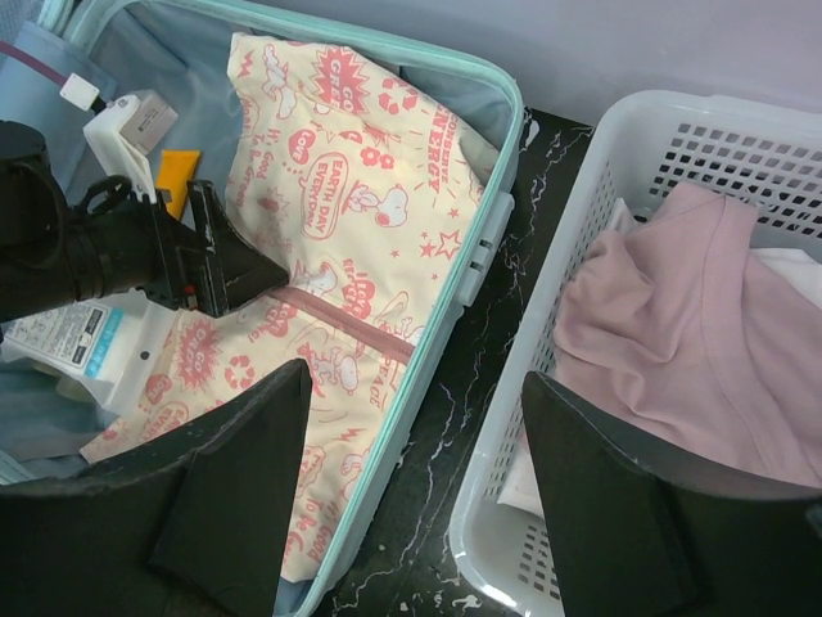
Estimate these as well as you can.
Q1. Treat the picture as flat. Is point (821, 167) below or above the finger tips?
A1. above

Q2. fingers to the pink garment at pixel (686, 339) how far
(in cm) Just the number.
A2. 27.4

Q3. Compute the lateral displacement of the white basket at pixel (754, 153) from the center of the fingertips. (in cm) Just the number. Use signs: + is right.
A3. 23.3

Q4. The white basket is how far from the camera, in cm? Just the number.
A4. 33.9

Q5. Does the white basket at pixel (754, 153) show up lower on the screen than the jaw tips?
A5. no

